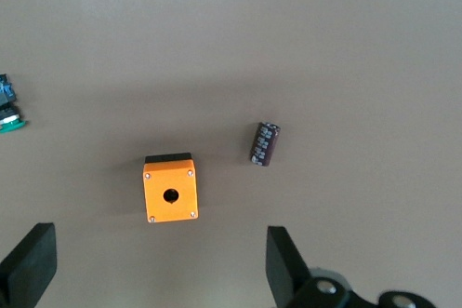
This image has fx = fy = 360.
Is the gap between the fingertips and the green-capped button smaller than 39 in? Yes.
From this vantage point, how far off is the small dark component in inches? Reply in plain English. The camera's distance to the small dark component comes out to 21.1 in.
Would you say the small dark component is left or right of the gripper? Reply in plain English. Relative to my fingers, the small dark component is on my right.
